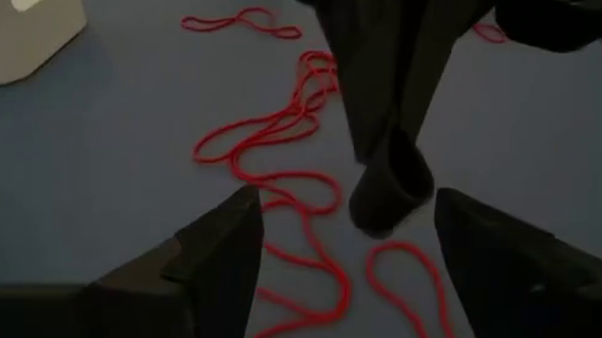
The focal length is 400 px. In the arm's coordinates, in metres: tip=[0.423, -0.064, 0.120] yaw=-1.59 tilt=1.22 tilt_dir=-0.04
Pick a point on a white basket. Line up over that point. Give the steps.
White basket: pixel (5, 15)
Where the gripper would land: (354, 208)
Gap right in the picture ~ -0.248 m
Gap up in the picture ~ 0.220 m
Picture right, in the arm's axes = (cos(yaw), sin(yaw)) = (cos(-1.59), sin(-1.59)) = (-0.019, -1.000)
Picture up, in the arm's axes = (-sin(yaw), cos(yaw)) = (1.000, -0.019)
Move = gap right * picture right + gap up * picture up = -0.248 * (-0.019, -1.000) + 0.220 * (1.000, -0.019) = (0.225, 0.244) m
Target = tip + move = (0.423, -0.064) + (0.225, 0.244) = (0.648, 0.180) m
Distance to move = sqrt(0.225**2 + 0.244**2) = 0.332 m
Lined up before moving (within 0.02 m)? 0.332 >= 0.02, so no
